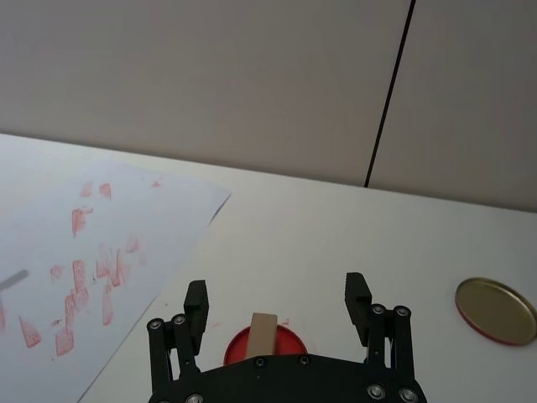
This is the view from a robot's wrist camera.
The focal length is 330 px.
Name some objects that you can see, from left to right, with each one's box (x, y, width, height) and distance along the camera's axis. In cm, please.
1. white paper sheet: [0, 161, 230, 242], 32.8 cm
2. red round lid: [224, 325, 83, 40], 25.4 cm
3. wooden block: [245, 313, 32, 46], 22.0 cm
4. gold metal lid: [456, 278, 81, 68], 28.2 cm

